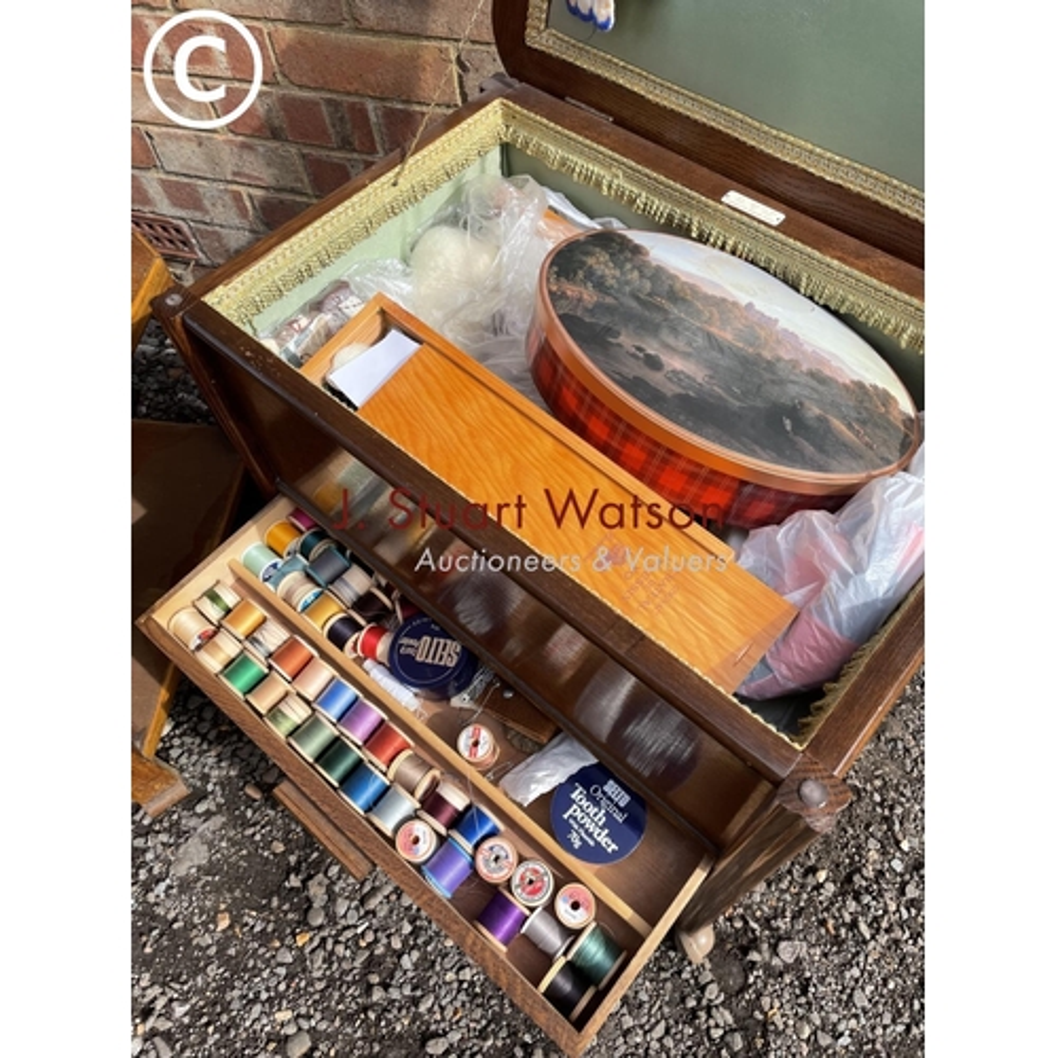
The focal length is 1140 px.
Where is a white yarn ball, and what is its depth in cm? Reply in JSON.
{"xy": [449, 269], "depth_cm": 92.0}
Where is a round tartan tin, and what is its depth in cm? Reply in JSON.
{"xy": [714, 379], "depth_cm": 77.6}
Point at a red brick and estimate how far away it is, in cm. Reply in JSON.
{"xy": [367, 64], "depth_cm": 108.5}
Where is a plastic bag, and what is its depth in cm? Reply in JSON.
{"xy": [836, 578], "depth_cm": 73.4}
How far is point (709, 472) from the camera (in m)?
0.75
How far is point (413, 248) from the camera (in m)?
0.93
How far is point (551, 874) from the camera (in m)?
0.82
